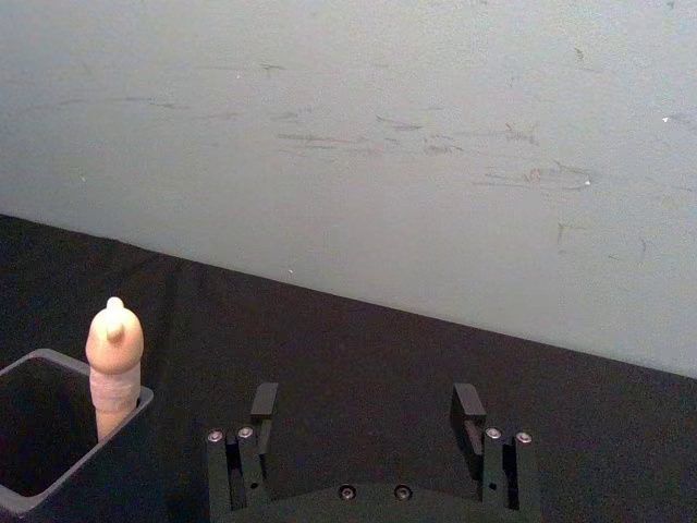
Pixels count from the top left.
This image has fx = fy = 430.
the surface at x=269, y=302 distance from the surface at x=73, y=351: 0.174 metres
depth reading for the surface at x=607, y=385: 0.351 metres
the surface at x=48, y=433 depth: 0.187 metres
d_depth(the surface at x=162, y=254, the surface at x=479, y=331): 0.113 metres
